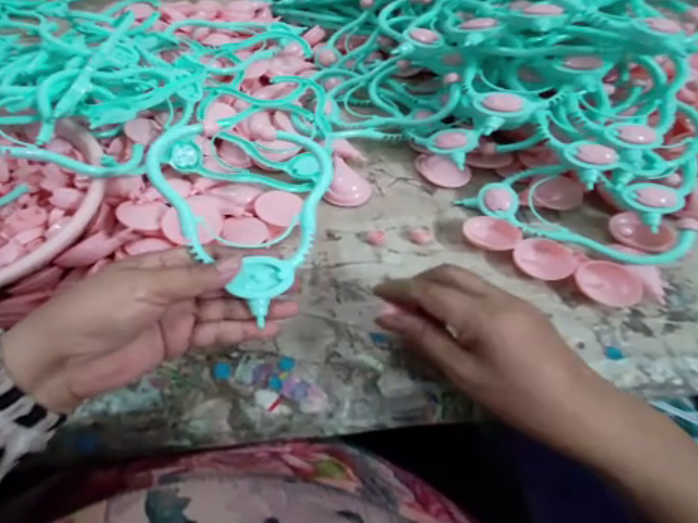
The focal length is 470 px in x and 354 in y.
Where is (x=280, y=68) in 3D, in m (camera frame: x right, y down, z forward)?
(-0.069, -0.276, 0.462)

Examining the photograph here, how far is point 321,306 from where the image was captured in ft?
1.273

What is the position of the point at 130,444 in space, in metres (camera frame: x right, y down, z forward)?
(-0.142, 0.151, 0.331)

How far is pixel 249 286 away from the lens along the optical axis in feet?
0.911

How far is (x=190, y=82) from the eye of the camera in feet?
1.226

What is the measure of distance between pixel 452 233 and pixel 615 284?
0.123m

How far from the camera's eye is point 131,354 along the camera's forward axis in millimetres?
248

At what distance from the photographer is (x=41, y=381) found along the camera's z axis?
218mm

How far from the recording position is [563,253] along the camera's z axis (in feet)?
1.412

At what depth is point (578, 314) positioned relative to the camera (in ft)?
1.383

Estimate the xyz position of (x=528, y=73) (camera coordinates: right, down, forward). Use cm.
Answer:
(15.7, -21.5, 40.2)

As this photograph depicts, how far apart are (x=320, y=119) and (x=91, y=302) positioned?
30.4cm

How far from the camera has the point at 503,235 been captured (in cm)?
42.4

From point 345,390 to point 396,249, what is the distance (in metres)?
0.143

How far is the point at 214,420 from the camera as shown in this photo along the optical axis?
34.5cm

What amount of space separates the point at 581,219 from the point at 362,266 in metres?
0.207
